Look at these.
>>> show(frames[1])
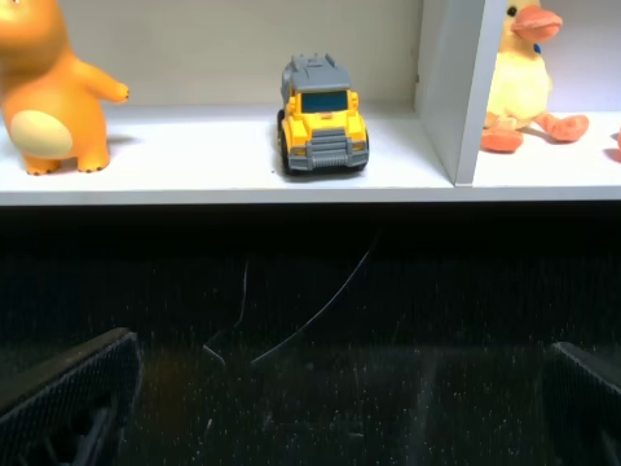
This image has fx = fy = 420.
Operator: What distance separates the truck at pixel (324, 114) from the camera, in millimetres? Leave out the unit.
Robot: 291
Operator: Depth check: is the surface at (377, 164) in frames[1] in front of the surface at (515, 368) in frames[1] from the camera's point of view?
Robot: no
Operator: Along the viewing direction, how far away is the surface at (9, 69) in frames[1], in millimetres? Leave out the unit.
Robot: 280
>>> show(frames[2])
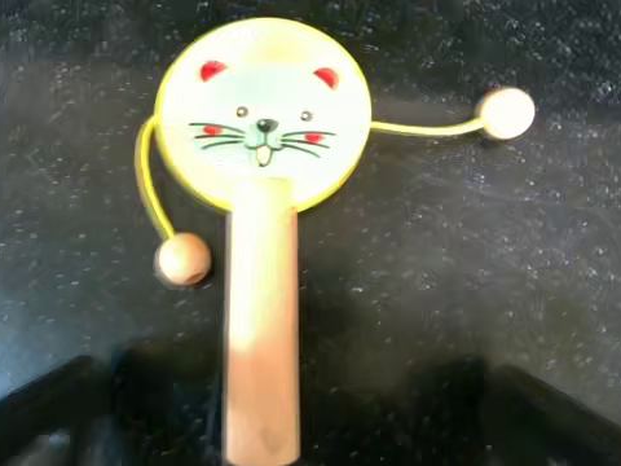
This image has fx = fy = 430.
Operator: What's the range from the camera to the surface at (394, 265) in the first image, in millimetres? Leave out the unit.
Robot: 369
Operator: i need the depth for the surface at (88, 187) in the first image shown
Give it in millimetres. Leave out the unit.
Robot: 309
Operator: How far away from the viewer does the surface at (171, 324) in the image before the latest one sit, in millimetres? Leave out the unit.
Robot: 319
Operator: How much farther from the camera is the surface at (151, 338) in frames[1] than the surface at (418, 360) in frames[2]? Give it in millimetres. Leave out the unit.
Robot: 209
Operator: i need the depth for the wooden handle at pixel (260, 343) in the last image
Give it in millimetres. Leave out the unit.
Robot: 83
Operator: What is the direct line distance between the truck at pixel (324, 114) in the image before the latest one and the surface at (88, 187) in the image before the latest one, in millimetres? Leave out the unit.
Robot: 180
